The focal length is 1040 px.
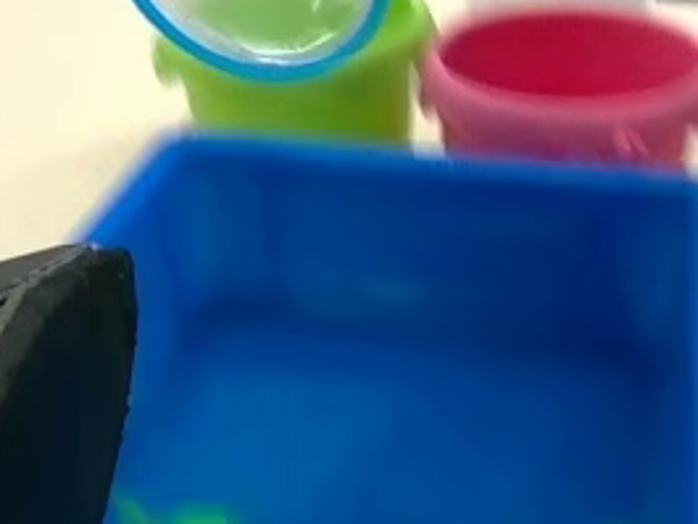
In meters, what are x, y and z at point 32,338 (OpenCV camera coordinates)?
(-0.022, 0.005, 0.071)

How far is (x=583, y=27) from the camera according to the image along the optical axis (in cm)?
41.8

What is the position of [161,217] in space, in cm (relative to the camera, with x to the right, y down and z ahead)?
(-6.1, -1.4, 33.8)

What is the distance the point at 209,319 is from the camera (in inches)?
14.83

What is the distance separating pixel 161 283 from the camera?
0.349m

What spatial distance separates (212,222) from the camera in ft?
1.175

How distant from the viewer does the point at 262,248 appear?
14.30 inches

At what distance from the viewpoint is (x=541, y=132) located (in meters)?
0.346

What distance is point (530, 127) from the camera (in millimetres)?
346

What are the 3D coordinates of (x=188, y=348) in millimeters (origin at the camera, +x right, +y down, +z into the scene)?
(-58, 31, 370)

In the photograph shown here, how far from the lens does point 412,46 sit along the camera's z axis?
38.3 centimetres

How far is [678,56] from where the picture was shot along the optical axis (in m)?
0.390
